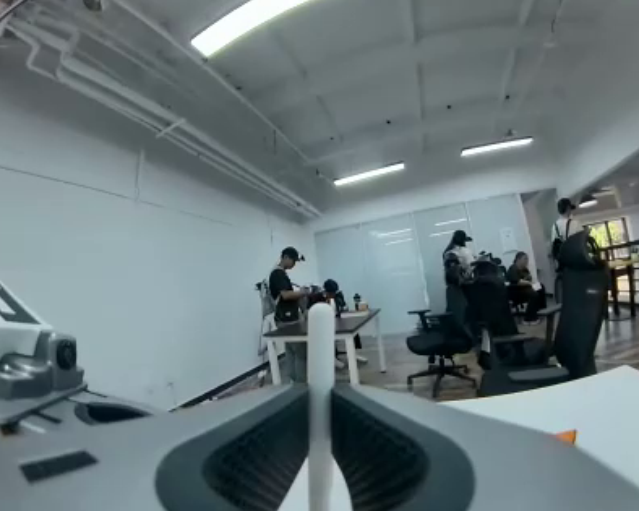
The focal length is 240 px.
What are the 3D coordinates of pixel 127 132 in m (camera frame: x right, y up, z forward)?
(-1.935, 1.266, 1.959)

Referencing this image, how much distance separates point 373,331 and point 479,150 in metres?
3.562

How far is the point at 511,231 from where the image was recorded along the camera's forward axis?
3.984m

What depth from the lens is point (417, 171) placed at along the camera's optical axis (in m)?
4.716

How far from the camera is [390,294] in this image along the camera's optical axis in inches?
182.78

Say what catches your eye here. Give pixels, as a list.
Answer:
- white toothbrush (320, 386)

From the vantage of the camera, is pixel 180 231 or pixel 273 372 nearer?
pixel 273 372

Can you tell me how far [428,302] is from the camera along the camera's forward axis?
14.347 ft

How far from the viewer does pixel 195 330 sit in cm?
247.2

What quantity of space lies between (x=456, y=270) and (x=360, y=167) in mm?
3502

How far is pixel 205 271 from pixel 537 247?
582.6 centimetres

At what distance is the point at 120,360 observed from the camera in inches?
65.22

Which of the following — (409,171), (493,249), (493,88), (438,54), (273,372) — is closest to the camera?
(273,372)

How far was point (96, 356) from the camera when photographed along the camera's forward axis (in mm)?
1479

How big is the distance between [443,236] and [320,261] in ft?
8.355

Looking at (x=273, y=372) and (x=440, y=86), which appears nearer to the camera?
(x=273, y=372)

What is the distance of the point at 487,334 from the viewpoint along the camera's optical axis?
4.688ft

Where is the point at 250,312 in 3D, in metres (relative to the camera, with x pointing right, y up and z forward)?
(-0.982, -0.808, 3.359)
